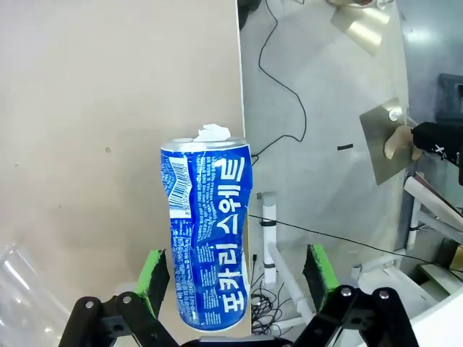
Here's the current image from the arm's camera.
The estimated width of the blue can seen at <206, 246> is 4.4 centimeters.
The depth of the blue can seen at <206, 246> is 14.7 centimeters.
